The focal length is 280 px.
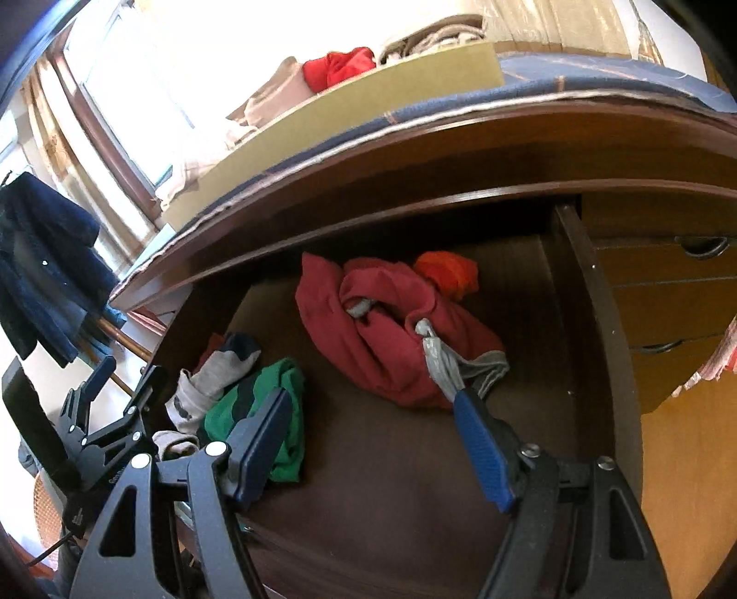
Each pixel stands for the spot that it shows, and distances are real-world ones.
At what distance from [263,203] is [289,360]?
13.8cm

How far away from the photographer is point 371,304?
0.611 ft

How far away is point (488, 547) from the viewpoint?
11.5 cm

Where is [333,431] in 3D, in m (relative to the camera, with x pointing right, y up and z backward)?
(-0.030, -0.091, -0.212)

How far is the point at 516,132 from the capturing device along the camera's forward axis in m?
0.100

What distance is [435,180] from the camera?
14.0cm

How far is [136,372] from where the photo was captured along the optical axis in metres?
1.143

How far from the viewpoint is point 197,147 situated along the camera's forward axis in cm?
16.9

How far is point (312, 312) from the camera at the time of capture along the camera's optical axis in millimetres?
215

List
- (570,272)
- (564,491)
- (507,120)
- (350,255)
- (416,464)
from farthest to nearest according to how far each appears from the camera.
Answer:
(350,255)
(416,464)
(570,272)
(507,120)
(564,491)

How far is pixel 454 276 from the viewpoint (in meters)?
0.218

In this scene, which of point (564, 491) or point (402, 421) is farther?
point (402, 421)

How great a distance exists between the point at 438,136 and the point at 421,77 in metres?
0.034

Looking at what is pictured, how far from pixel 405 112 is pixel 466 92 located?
0.112 feet

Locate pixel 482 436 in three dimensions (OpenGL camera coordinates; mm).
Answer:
(36, -38, -81)

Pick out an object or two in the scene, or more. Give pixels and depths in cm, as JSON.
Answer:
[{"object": "open wooden drawer", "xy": [594, 322], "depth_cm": 10.2}, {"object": "twisted grey waistband strip", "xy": [439, 363], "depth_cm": 15.5}, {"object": "green garment", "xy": [288, 378], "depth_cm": 21.9}]

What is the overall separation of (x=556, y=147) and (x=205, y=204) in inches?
9.94

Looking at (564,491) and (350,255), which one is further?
(350,255)
